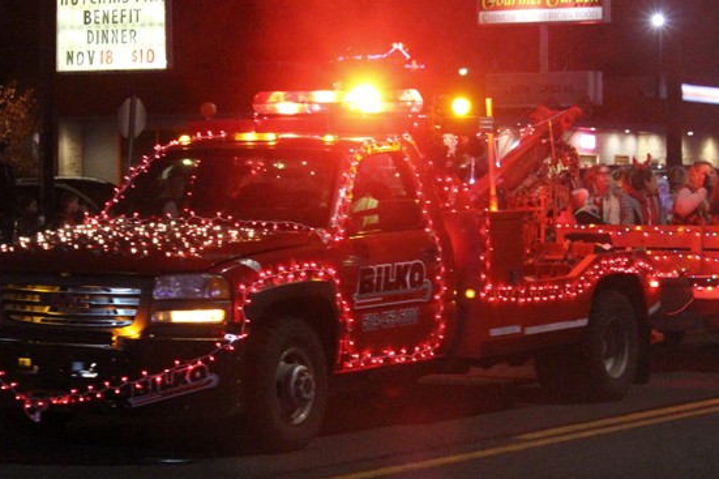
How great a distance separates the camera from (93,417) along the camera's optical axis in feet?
36.2

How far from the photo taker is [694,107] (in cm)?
5782

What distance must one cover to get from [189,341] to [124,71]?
1090 inches

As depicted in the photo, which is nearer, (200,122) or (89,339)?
(89,339)

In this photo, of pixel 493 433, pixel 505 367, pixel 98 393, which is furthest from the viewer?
pixel 505 367

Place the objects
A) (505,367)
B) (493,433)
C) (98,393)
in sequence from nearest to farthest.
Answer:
(98,393) → (493,433) → (505,367)

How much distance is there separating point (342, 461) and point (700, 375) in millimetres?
5734

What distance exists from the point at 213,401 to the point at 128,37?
1073 inches

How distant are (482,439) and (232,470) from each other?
1999 millimetres

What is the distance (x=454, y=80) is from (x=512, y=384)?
2.76m

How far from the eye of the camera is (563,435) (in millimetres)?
10378

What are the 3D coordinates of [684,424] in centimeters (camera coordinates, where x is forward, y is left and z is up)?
(1080, -222, -126)

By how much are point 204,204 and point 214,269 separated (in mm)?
1472

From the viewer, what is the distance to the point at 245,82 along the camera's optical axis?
4290 centimetres

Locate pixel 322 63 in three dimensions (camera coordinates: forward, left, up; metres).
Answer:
(14.73, 0.34, 1.63)

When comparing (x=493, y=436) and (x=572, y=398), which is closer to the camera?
(x=493, y=436)

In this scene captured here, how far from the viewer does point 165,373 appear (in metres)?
8.75

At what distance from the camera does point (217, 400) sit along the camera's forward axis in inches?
348

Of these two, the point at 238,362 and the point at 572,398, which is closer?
the point at 238,362

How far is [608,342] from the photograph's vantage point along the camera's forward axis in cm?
1229

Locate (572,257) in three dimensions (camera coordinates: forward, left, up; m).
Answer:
(12.80, -1.72, -0.15)

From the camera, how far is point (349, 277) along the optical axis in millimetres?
9758

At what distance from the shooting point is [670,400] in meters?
12.2
